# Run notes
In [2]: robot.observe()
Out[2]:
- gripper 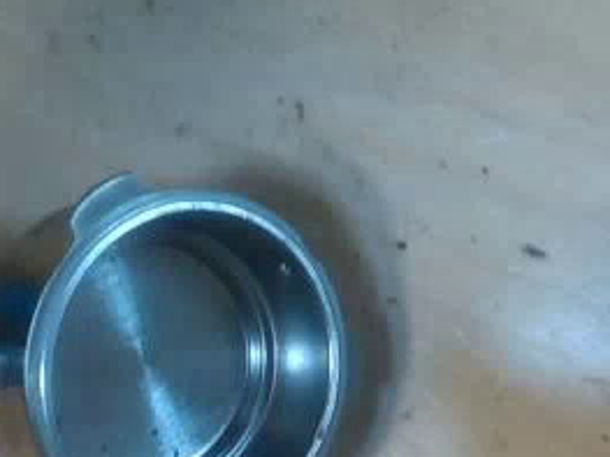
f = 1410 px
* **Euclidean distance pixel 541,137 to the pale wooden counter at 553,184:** 0.009 m
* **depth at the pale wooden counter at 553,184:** 0.256 m
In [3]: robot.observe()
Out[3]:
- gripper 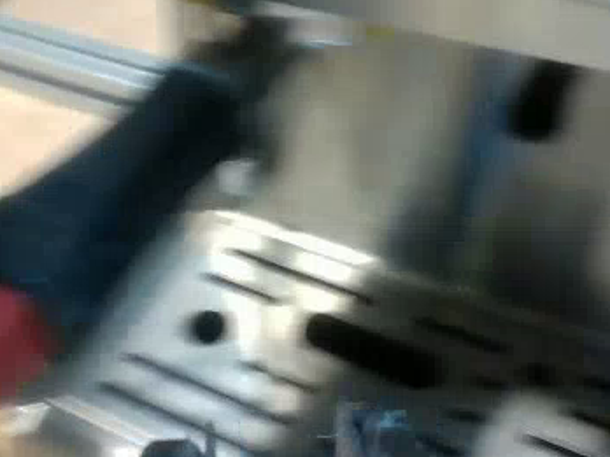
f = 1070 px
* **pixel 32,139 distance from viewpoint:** 0.589 m
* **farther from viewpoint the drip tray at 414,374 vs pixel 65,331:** the drip tray at 414,374
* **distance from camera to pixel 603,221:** 0.338 m
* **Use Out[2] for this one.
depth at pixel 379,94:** 0.266 m
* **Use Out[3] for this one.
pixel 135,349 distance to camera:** 0.374 m
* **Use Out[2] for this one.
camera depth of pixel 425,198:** 0.263 m
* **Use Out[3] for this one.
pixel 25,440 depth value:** 0.349 m
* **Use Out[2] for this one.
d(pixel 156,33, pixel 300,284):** 0.066 m
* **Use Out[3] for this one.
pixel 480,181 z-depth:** 0.351 m
